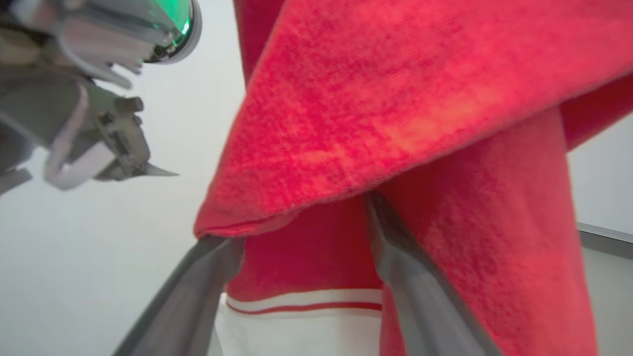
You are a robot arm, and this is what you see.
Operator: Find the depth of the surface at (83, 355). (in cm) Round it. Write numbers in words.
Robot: Fifty-one centimetres.
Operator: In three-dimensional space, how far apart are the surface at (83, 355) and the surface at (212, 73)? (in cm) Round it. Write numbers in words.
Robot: Sixty-one centimetres.
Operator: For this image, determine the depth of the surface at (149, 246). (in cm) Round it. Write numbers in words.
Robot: Fifty-four centimetres.
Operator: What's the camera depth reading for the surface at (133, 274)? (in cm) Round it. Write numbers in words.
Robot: Fifty-four centimetres.
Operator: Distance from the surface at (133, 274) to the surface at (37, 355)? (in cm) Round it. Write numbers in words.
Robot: Twenty-two centimetres.
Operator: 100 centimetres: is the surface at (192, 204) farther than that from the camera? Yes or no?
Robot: No.
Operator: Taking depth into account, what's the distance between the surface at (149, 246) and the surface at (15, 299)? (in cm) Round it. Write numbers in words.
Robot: Twenty-four centimetres.
